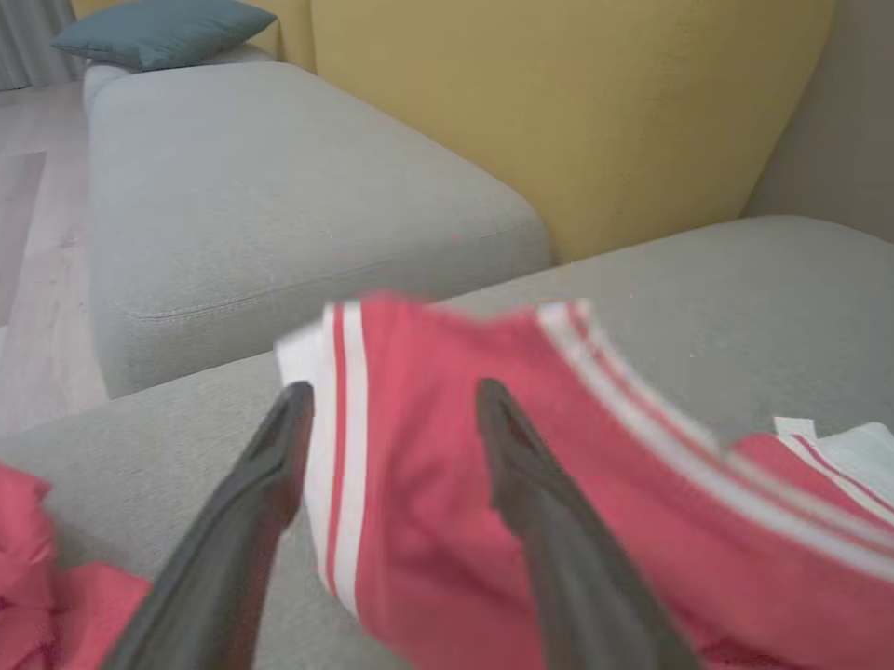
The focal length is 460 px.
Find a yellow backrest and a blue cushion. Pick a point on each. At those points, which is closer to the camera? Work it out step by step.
Yellow backrest: pixel (560, 112), depth ≈ 57.8 cm
Blue cushion: pixel (164, 28), depth ≈ 117.8 cm
Depths: 57.8 < 117.8
Closer: yellow backrest
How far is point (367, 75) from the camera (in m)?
1.016
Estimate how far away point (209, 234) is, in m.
0.490
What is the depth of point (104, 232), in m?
0.533
